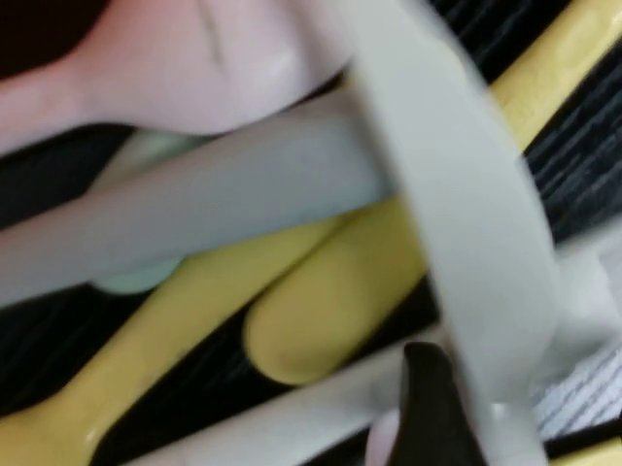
camera proximity the spot at pixel (612, 406) vs the spot at pixel (418, 383) ... spot at pixel (418, 383)
distance from the spot at pixel (443, 403) to the spot at pixel (612, 406) (millimeters) ... 82
lens-to-spot at pixel (443, 403) distance (millimeters) ... 87
range to the spot at pixel (423, 352) (millimeters) ... 105
the spot at pixel (418, 383) to the spot at pixel (423, 352) straight line (millimeters) ... 13
